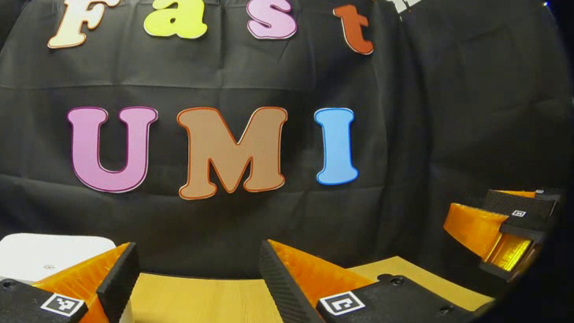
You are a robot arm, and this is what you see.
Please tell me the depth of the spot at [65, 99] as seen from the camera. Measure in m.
Approximately 0.525 metres.
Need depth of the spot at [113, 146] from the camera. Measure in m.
About 0.598 metres from the camera.
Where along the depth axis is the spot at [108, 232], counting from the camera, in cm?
The spot at [108, 232] sits about 59.8 centimetres away.
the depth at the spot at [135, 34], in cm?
The depth is 60.6 centimetres.
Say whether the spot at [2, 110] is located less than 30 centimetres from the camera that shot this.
No
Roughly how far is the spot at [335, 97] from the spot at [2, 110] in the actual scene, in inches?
Approximately 45.9 inches.
